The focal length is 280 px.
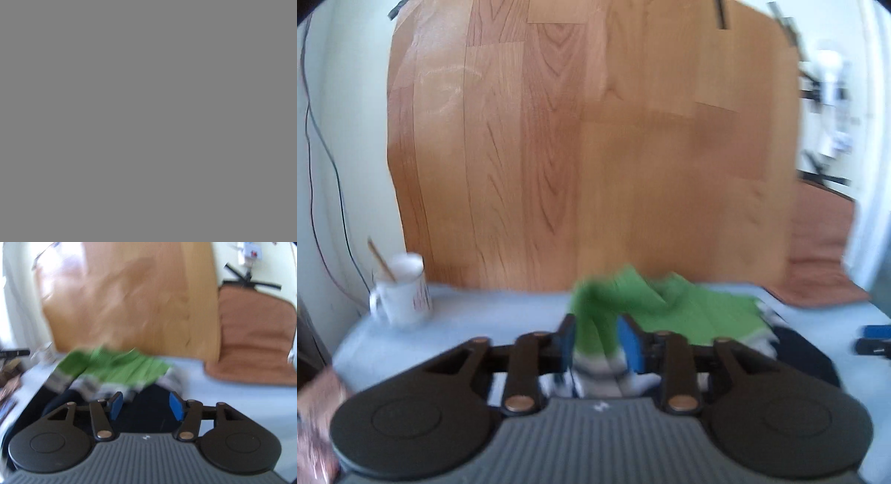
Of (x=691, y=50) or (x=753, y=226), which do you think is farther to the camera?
(x=753, y=226)

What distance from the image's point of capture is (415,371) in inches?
2.45

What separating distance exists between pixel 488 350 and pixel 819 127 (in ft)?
2.193

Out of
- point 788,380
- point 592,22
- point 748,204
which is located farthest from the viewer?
point 748,204

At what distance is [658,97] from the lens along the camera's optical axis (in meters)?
0.373

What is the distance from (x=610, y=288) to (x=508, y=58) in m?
0.365

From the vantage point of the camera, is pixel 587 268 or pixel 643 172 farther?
pixel 587 268

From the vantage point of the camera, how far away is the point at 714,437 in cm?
4.6

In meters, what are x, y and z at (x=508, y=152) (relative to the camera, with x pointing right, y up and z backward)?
(-0.137, 0.155, -0.395)

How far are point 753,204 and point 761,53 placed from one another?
0.296 meters

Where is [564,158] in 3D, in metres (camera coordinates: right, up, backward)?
(-0.050, 0.145, -0.409)

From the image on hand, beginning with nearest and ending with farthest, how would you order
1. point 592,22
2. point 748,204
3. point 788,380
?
1. point 788,380
2. point 592,22
3. point 748,204

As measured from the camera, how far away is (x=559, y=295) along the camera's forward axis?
0.437 meters

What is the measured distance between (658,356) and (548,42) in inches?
16.59

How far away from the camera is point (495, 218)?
440mm

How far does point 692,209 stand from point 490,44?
428 mm

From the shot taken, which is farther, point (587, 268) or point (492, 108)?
point (587, 268)

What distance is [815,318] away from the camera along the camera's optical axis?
1.211ft

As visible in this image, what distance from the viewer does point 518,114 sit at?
369mm

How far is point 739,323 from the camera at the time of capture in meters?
0.352

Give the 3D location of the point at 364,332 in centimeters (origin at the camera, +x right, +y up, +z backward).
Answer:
(-33.9, -11.7, -28.7)

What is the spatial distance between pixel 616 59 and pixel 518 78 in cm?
14.7

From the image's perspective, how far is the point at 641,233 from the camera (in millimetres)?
472
